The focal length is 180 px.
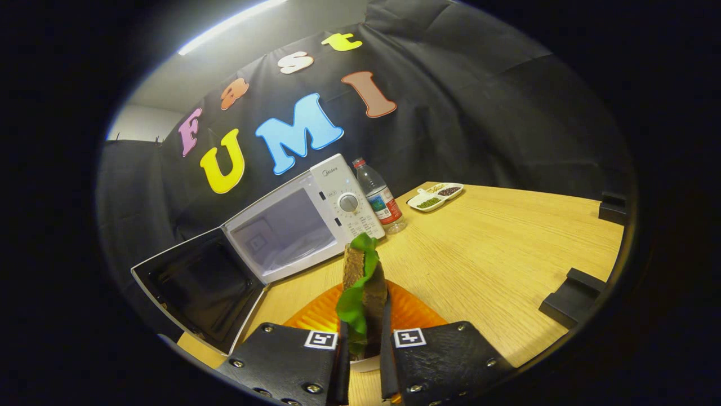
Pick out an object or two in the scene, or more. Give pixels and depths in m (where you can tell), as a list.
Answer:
- food [363,294]
- orange plate [413,310]: 0.090 m
- microwave [293,225]: 0.452 m

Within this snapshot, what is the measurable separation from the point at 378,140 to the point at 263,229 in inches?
22.73

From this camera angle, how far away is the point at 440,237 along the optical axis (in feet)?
1.096

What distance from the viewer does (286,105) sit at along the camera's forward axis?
653mm

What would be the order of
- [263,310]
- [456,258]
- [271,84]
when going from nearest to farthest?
[456,258] → [263,310] → [271,84]

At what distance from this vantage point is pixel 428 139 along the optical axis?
721 millimetres

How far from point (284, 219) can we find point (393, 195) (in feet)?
1.557

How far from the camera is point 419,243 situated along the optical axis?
0.349 meters

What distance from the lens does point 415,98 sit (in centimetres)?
66.3

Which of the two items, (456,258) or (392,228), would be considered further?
(392,228)

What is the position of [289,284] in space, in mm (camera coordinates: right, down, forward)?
(-196, 218, 412)

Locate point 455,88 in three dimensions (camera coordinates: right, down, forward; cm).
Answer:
(36.6, -57.3, 52.5)

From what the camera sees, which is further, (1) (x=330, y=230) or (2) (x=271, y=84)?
(2) (x=271, y=84)

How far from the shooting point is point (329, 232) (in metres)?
0.460

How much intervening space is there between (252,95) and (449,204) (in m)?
1.067

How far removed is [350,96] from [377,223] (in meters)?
0.655

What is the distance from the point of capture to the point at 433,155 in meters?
0.741

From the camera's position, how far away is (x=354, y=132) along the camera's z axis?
0.694 meters
